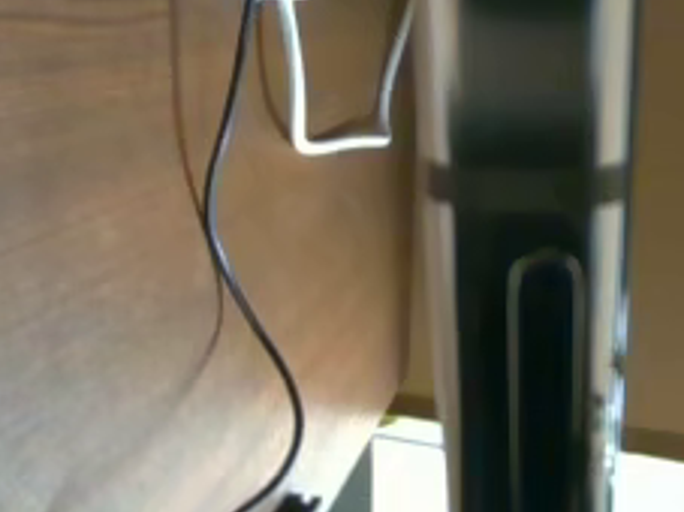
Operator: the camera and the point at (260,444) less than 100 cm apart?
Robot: yes
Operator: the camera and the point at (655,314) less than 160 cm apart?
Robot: yes
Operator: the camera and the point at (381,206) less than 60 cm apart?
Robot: no
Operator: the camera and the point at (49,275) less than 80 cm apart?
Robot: yes
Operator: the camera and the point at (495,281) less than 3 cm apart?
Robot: no
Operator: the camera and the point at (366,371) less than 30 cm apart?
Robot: no
